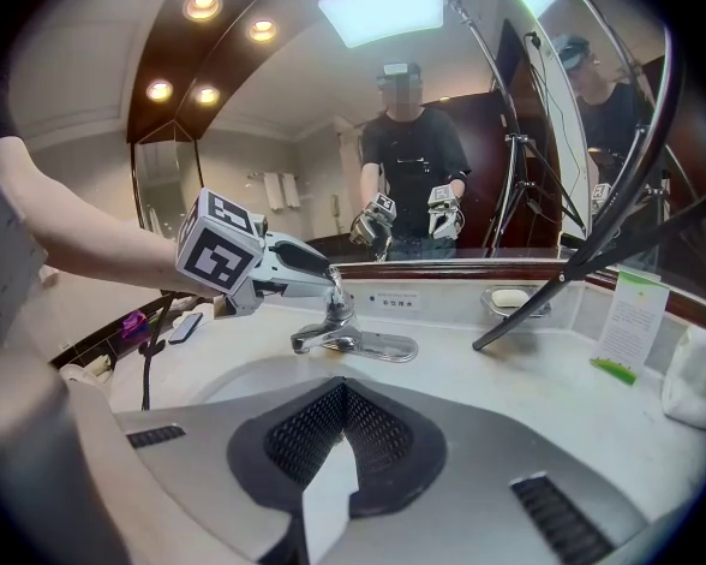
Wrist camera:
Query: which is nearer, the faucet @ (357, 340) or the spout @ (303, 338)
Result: Should be the spout.
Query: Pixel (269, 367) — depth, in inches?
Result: Somewhere near 12.8 in.
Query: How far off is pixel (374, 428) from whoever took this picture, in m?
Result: Roughly 0.075 m.
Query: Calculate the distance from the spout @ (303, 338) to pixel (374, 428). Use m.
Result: Approximately 0.187 m.
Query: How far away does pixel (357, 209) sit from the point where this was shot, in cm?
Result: 189.0 cm or so.
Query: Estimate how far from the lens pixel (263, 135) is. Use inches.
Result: It's roughly 55.2 in from the lens.
